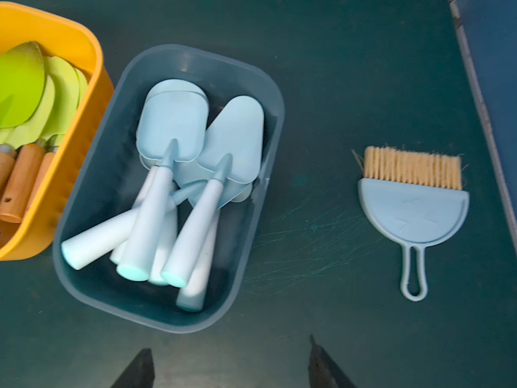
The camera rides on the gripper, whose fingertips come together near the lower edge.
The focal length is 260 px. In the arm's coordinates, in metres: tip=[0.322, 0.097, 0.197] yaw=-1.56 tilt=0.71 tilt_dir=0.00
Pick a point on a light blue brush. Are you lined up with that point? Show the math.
Light blue brush: pixel (414, 209)
Where the gripper would land if lowered vertically: (229, 318)
Error right in the picture ≈ 0.212 m
Error up in the picture ≈ 0.113 m
Picture right, in the arm's axes = (cos(yaw), sin(yaw)) = (cos(-1.56), sin(-1.56)) = (0.011, -1.000)
Picture up, in the arm's axes = (-sin(yaw), cos(yaw)) = (1.000, 0.011)
Move = error right × picture right + error up × picture up = 0.212 × (0.011, -1.000) + 0.113 × (1.000, 0.011) = (0.115, -0.211) m
Goal = tip + move = (0.322, 0.097) + (0.115, -0.211) = (0.437, -0.114) m
Length of the move = √(0.115² + (-0.211)²) = 0.240 m
Lined up (within 0.02 m)? 0.240 ≥ 0.02, so no
